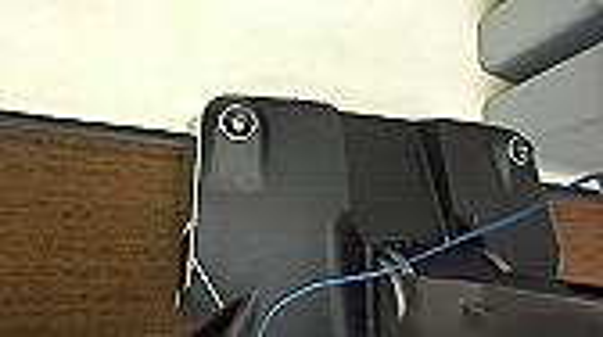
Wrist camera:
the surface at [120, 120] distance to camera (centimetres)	70.1
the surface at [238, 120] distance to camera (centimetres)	47.3
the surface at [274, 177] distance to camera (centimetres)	47.9
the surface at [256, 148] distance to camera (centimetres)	48.3
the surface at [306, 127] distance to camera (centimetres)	51.9
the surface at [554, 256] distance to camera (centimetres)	60.8
